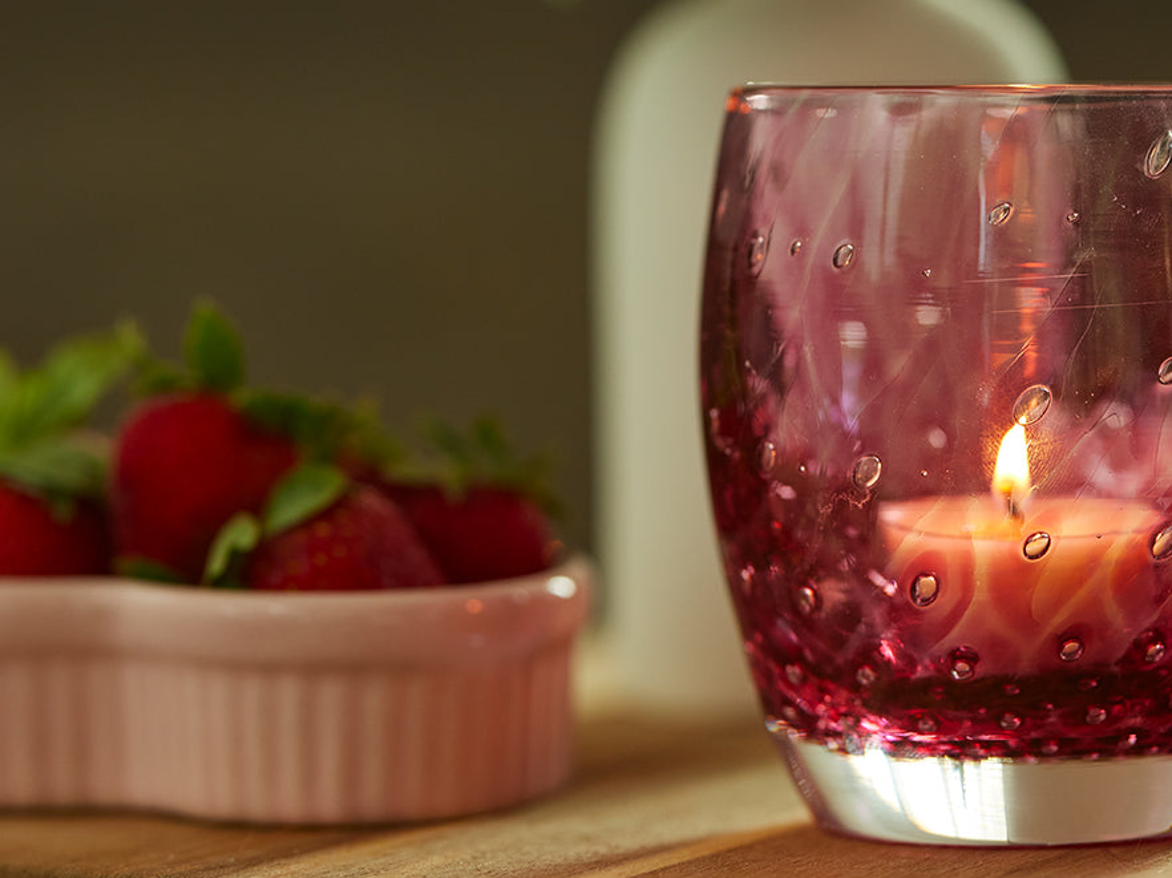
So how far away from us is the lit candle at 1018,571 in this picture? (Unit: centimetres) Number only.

45.9

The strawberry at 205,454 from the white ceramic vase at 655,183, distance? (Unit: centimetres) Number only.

12.8

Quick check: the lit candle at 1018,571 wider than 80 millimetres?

no

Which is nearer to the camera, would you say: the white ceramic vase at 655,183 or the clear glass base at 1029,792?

clear glass base

